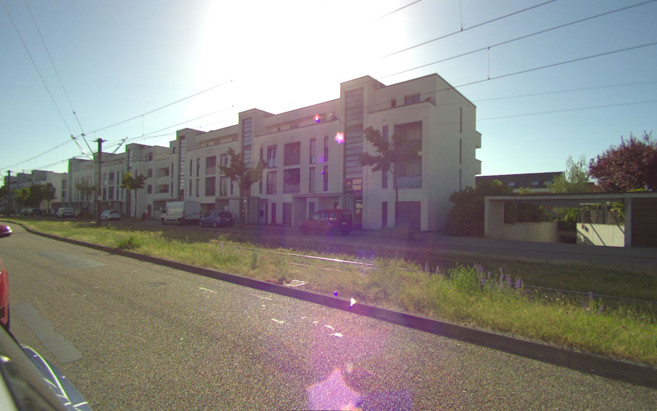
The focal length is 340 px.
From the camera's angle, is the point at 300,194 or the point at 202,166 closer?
the point at 300,194

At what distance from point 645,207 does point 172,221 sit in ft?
121

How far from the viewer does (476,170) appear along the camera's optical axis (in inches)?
1394

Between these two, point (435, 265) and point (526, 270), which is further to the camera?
point (435, 265)

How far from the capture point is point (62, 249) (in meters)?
12.6

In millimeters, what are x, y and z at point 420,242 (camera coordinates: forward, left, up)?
(18663, -5314, -2037)

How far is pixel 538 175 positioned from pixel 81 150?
7226 centimetres

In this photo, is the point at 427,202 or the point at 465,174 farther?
the point at 465,174

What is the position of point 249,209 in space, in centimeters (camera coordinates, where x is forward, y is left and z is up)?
(3550, 767, -47)

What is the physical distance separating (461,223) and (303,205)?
14362mm

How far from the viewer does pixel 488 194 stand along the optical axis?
81.7 feet

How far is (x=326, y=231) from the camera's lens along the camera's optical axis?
22.6 metres

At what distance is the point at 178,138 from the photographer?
51.4 meters

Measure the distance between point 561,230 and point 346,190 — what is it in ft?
77.6

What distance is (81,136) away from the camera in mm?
26751

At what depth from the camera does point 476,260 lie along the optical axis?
1102 centimetres

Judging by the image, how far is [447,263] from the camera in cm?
1055

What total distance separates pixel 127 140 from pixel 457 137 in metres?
29.0

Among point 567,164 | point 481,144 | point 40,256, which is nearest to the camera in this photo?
point 40,256

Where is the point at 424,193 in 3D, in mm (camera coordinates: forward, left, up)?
(26237, -7804, 824)

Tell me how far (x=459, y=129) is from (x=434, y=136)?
20.5ft

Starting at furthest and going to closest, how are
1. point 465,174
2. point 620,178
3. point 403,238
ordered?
point 465,174, point 620,178, point 403,238

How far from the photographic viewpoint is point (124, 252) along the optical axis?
10.6 m
